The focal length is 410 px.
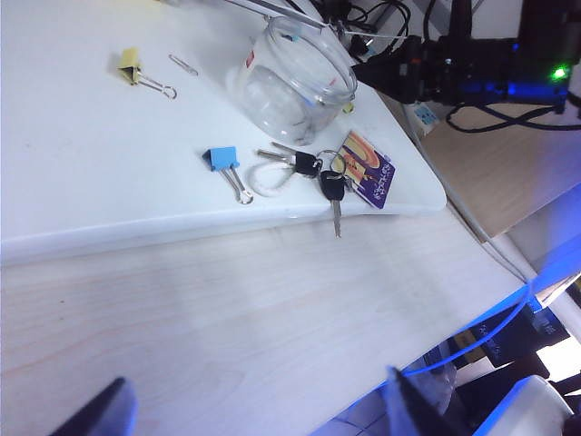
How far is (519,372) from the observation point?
153.9 centimetres

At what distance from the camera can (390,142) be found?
53.8 cm

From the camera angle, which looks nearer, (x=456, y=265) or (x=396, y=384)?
(x=396, y=384)

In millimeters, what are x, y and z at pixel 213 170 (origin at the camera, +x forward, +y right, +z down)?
(306, -63, -36)

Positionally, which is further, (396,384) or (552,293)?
(552,293)

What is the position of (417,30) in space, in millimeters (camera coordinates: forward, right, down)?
(830, 238, -378)

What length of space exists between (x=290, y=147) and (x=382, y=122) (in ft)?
0.73

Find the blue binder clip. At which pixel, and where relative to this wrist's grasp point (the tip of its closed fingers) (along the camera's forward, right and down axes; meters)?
[221, 159], offset (0.216, -0.048, -0.083)

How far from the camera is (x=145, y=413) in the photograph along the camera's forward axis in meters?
0.24

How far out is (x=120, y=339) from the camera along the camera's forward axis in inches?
10.17

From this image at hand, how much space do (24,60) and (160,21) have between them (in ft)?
0.50

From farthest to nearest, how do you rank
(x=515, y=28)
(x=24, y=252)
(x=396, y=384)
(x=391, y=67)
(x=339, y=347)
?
(x=515, y=28), (x=391, y=67), (x=339, y=347), (x=24, y=252), (x=396, y=384)

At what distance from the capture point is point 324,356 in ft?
1.13

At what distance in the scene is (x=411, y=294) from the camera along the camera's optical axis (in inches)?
18.48

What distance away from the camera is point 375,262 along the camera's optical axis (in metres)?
0.47

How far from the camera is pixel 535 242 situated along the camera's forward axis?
28.23 inches

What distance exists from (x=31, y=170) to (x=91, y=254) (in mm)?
74

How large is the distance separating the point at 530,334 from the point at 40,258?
1416 mm
